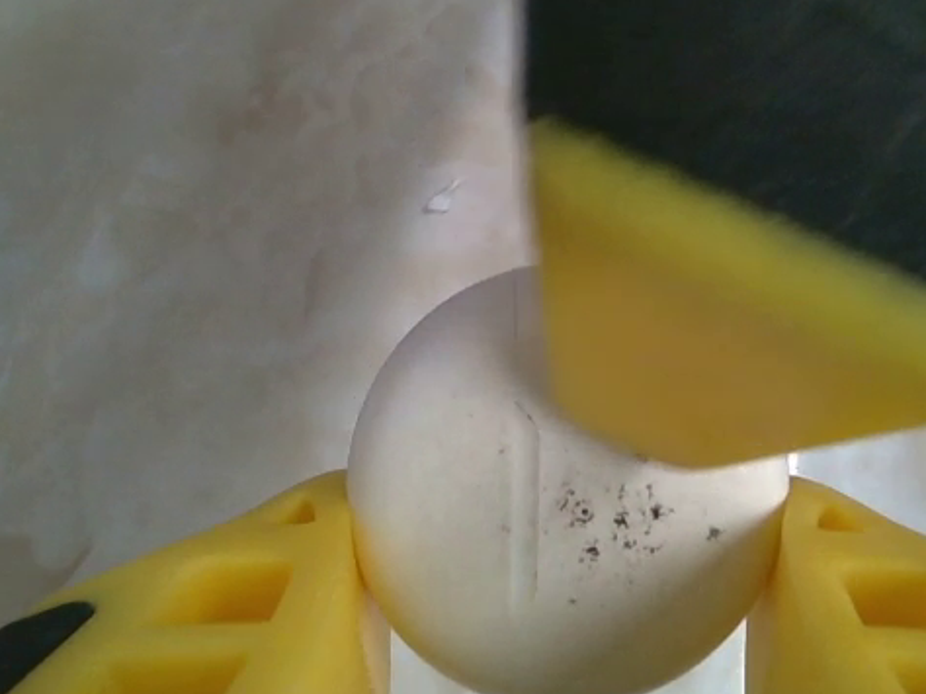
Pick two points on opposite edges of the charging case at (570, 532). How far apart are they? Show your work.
Physical size ≈ 4.6 cm
Opposite edges: (373, 386), (720, 644)
Size in pixels = sqrt((720 - 373)^2 + (644 - 386)^2) = 432 px
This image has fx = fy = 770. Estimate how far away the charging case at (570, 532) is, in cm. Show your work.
Distance from the camera = focal length * physical size / size in pixels = 770 * 4.6 / 432 = 8.2 cm
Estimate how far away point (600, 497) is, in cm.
7.6
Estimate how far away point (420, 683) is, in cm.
20.1
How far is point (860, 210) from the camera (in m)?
0.04
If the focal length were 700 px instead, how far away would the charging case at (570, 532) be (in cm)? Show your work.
Distance from the camera = focal length * physical size / size in pixels = 700 * 4.6 / 432 = 7.5 cm
